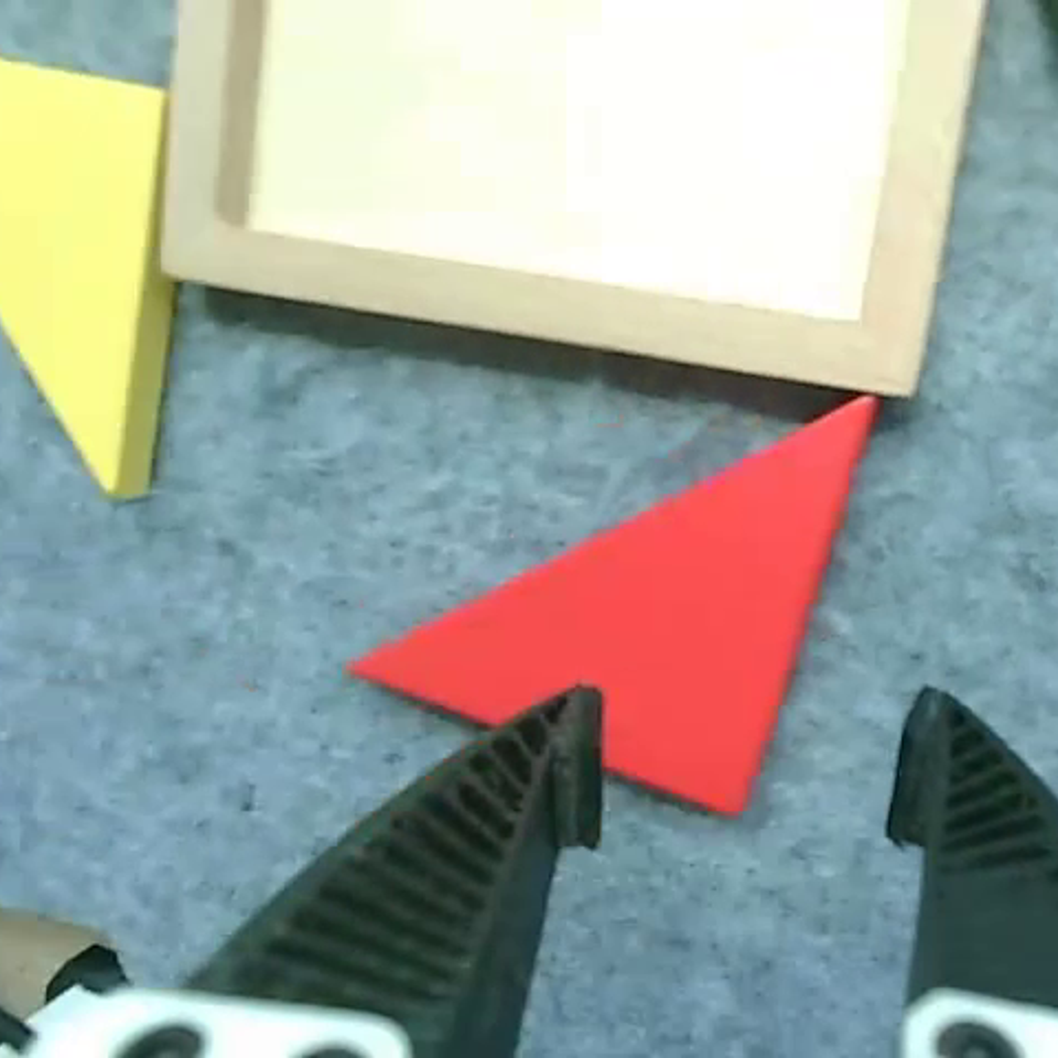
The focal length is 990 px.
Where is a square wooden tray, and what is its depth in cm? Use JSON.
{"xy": [902, 265], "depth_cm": 14.2}
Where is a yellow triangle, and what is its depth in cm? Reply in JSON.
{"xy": [65, 243], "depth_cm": 16.9}
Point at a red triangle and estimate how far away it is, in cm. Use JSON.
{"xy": [660, 607], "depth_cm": 15.6}
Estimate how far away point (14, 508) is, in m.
0.185
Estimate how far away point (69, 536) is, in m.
0.184
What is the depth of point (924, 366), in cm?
15.2
